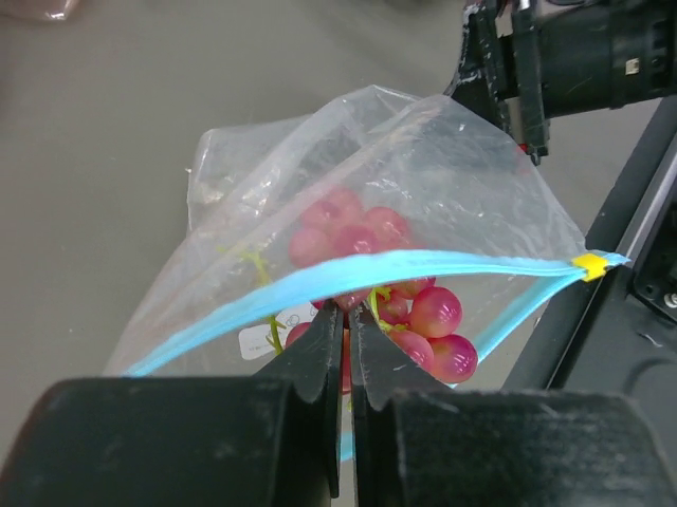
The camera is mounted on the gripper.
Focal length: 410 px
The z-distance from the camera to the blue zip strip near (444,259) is 141mm.
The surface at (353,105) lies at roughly 375mm from the camera.
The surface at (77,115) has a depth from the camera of 332mm.
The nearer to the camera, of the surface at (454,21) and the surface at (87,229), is the surface at (87,229).
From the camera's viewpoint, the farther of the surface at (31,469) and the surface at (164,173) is the surface at (164,173).
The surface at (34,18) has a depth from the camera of 348mm.
